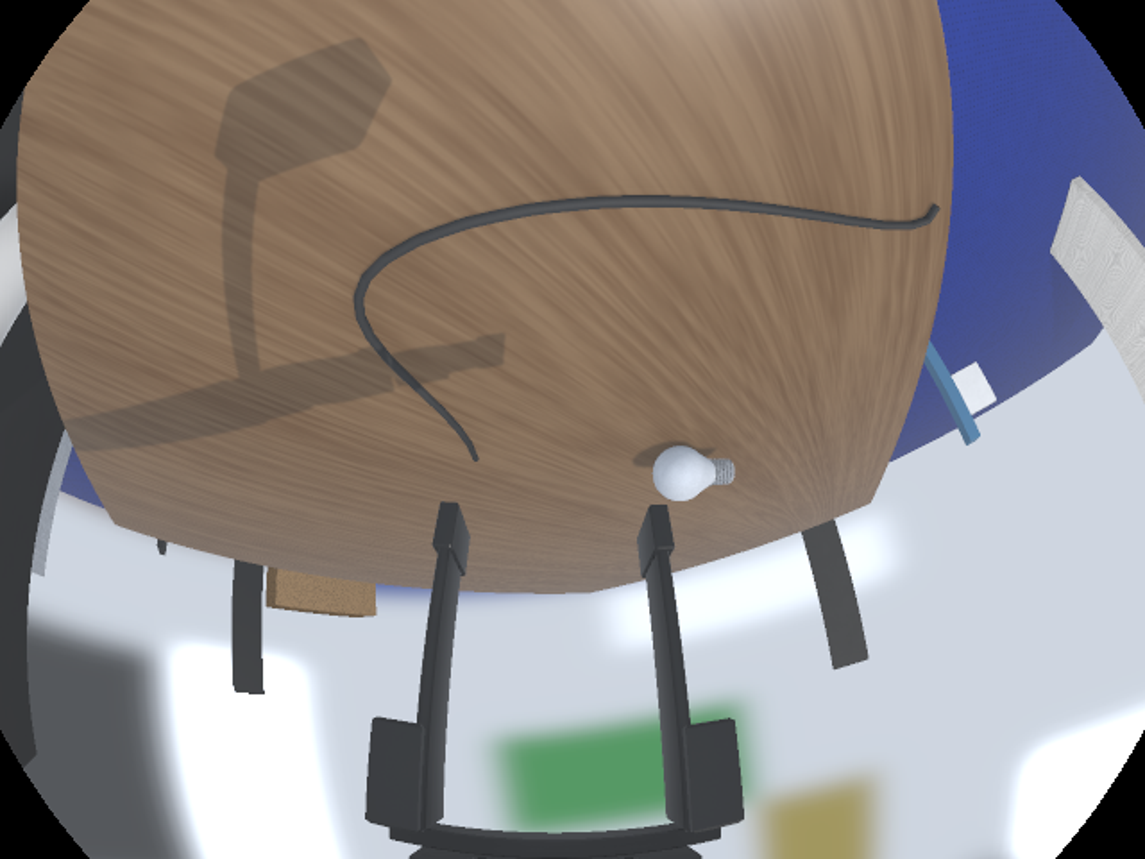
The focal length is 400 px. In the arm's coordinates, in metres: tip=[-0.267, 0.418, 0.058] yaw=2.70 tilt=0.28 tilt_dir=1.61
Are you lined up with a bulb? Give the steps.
Bulb: pixel (689, 473)
Going straight down, the gripper lands at: (527, 298)
Gap right in the image: about 0.125 m
Gap up in the image: about -0.171 m
Image right, in the arm's axes = (cos(yaw), sin(yaw)) = (cos(2.70), sin(2.70)) = (-0.904, 0.427)
Image up, in the arm's axes = (-sin(yaw), cos(yaw)) = (-0.427, -0.904)
Move = gap right * image right + gap up * image up = 0.125 * (-0.904, 0.427) + (-0.171) * (-0.427, -0.904) = (-0.040, 0.208) m
Target = tip + move = (-0.267, 0.418) + (-0.040, 0.208) = (-0.307, 0.626) m
Distance to move = sqrt((-0.040)^2 + 0.208^2) = 0.212 m
Lined up (within 0.02 m)? 0.212 >= 0.02, so no
